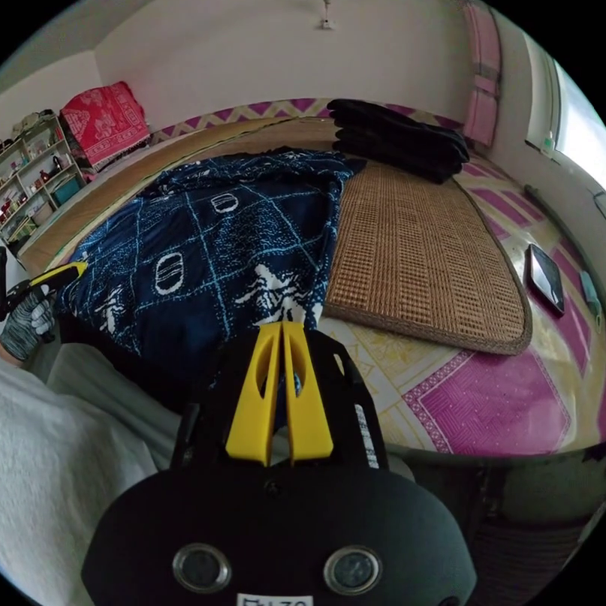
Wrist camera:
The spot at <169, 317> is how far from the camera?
That's 257 mm.
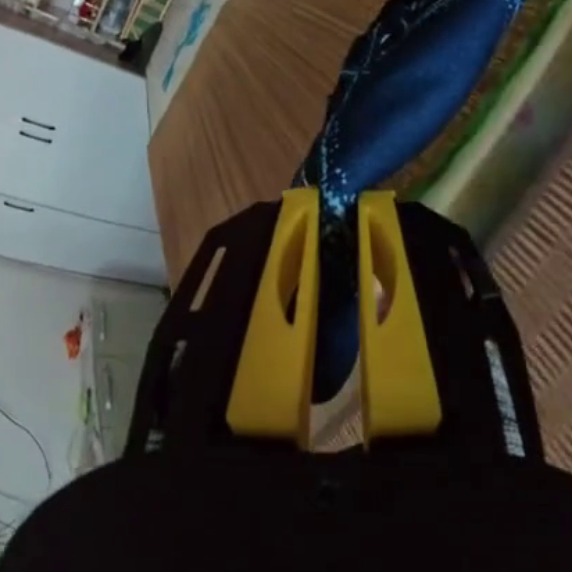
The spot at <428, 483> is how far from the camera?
That's 51 mm.
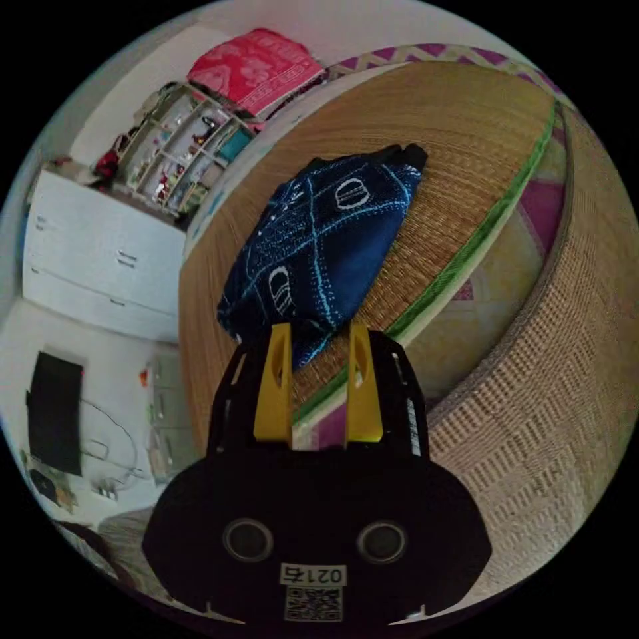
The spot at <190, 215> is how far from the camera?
That's 1765 mm.
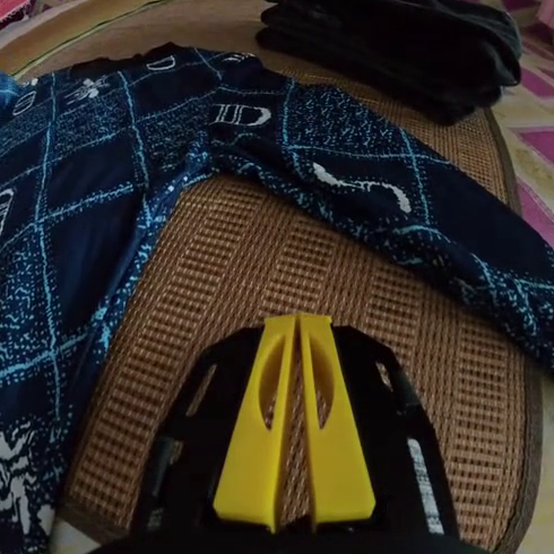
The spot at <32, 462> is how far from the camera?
That's 188 mm.
